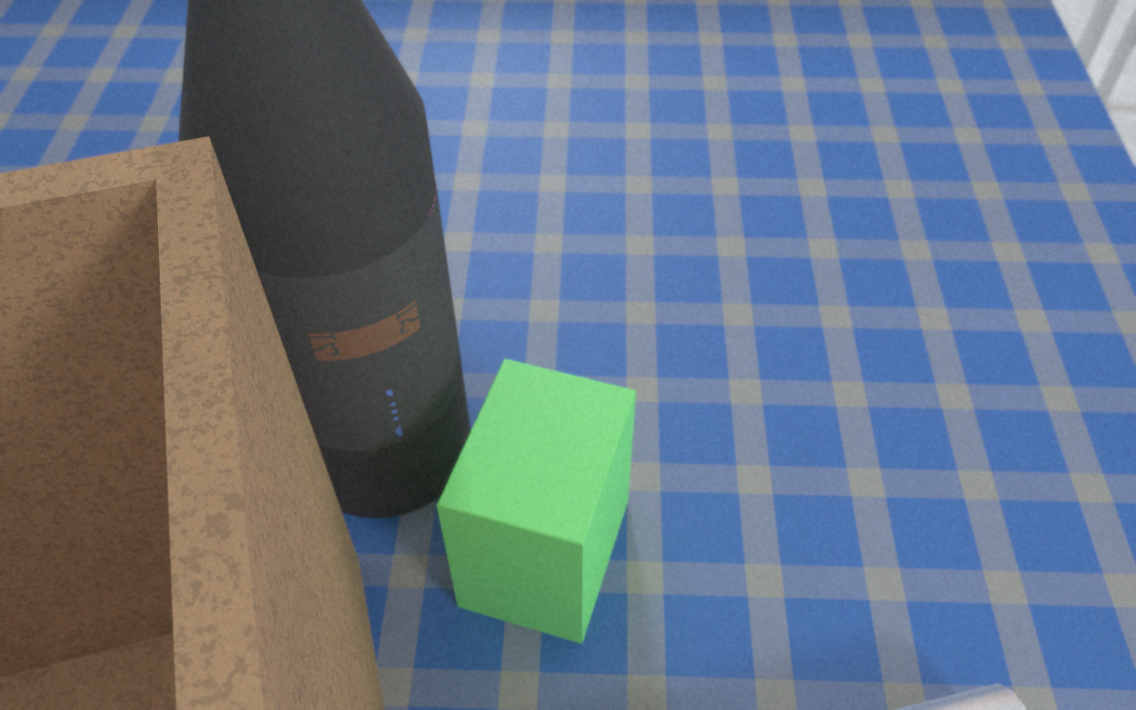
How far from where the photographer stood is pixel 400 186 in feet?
0.79

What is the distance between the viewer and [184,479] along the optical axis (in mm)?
143

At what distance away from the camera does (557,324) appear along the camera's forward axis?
0.39 metres

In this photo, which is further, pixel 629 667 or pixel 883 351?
pixel 883 351

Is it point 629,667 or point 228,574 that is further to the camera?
point 629,667

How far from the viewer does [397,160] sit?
234 mm

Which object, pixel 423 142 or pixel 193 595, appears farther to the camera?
pixel 423 142

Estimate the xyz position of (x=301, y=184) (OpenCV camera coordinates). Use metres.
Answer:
(-0.060, -0.038, 0.224)

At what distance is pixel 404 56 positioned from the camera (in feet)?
1.65

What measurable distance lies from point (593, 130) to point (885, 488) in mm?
217

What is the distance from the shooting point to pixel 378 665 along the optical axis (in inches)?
11.84

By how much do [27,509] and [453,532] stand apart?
10.5 centimetres

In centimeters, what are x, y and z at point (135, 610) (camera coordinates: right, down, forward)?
(-12.5, 7.4, 28.9)

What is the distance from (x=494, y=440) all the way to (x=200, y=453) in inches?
5.39

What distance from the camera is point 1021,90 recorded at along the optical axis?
0.48 meters

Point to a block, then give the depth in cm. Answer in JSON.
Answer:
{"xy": [539, 498], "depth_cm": 26.6}

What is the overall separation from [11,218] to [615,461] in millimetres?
162

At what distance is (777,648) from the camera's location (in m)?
0.30
